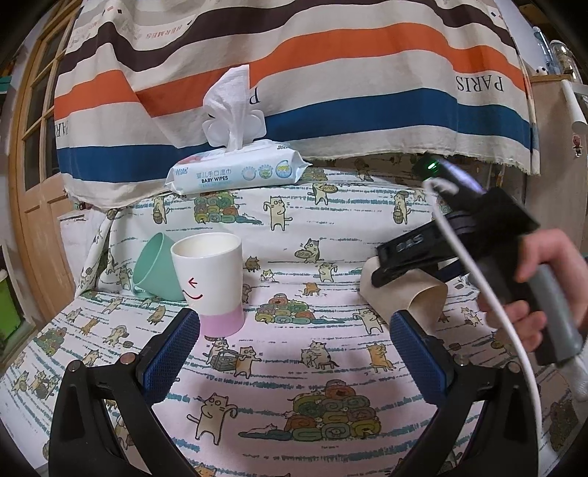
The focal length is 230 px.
(1) What is the true 3D distance from the desk at <294, 367> to the beige paper cup at <404, 297>? [metres]
Solution: ~0.133 m
(2) How much depth separates the white cup at <211, 279> from the striped cloth at <294, 55>? [metres]
Solution: ~0.081 m
(3) Would you say the beige paper cup at <404, 297> lies more than 0.3 m from where the camera is?
Solution: Nope
(4) is the mint-green cup at <156, 270> nearer to camera compared to the spot at pixel <246, 131>
Solution: Yep
